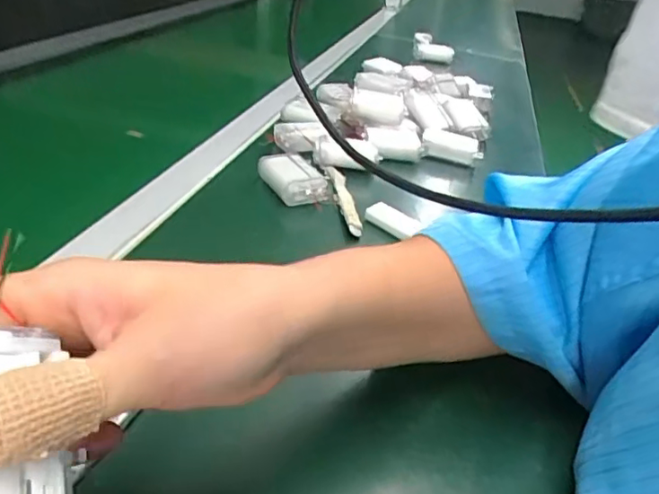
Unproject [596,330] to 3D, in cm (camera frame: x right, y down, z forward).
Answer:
(12.9, 4.1, 27.1)

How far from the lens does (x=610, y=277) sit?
25.5 centimetres

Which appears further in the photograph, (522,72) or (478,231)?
(522,72)

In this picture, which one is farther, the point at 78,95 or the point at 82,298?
the point at 78,95

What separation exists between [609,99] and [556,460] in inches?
18.96

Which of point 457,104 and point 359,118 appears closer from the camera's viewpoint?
point 359,118

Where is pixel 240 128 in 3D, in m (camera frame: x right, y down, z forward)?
(-0.095, -0.125, 0.595)

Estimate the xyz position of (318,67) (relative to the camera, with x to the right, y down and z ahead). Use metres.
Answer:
(-0.018, -0.283, 0.887)

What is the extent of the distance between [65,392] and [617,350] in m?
0.23

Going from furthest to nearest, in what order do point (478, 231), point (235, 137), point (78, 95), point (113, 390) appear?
point (78, 95)
point (235, 137)
point (478, 231)
point (113, 390)

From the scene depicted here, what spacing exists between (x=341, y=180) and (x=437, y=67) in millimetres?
539

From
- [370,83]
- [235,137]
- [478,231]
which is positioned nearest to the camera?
[478,231]

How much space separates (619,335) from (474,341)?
0.07 metres

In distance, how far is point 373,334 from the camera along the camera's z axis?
23.5cm

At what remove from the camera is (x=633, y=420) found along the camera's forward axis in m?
0.21

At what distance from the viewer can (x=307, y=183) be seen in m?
0.46

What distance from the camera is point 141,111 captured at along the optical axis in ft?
2.93

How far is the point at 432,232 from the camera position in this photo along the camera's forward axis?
0.29 m

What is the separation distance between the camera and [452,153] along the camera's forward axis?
0.59 m

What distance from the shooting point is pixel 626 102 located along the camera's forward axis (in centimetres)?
58.1

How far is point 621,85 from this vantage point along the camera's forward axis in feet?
1.99

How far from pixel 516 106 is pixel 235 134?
1.937ft

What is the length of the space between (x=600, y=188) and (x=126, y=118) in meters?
0.80
